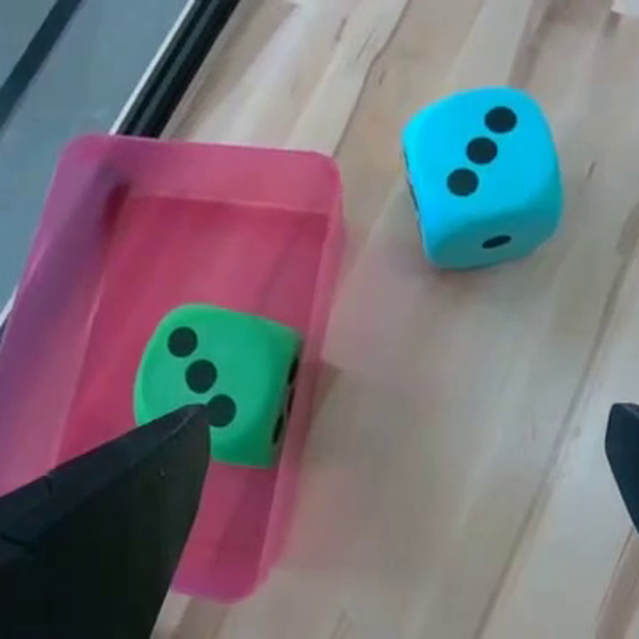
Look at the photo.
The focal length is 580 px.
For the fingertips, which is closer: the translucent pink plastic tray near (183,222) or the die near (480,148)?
the die

